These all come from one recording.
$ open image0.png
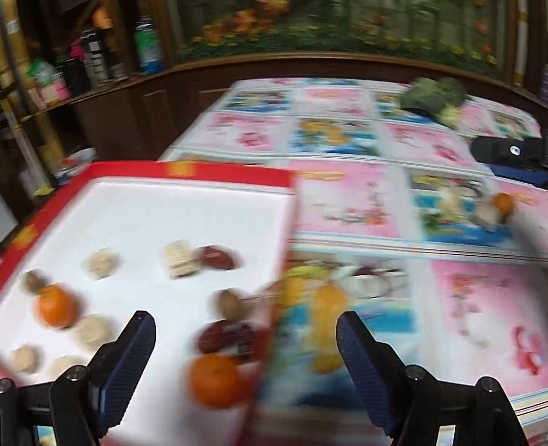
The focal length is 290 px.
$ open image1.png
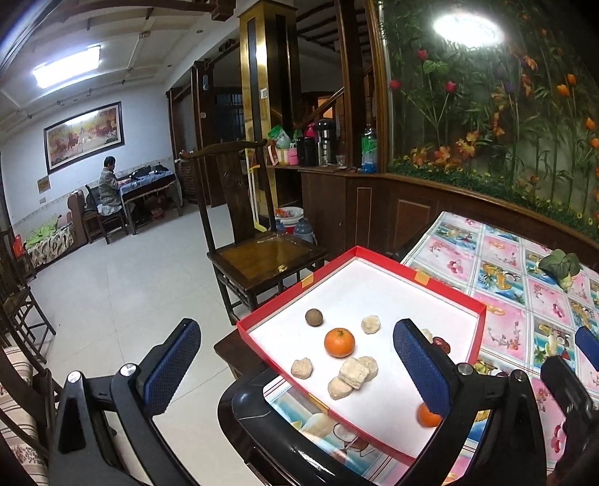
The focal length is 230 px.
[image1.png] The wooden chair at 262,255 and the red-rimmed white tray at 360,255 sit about 0.679 meters from each other.
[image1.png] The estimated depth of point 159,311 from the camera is 1.414 meters.
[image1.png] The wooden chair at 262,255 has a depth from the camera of 1.031 meters.
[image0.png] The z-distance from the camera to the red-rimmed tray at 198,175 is 0.291 meters.
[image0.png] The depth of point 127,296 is 0.190 meters.
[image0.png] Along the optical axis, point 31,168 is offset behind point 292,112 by 0.903 meters.
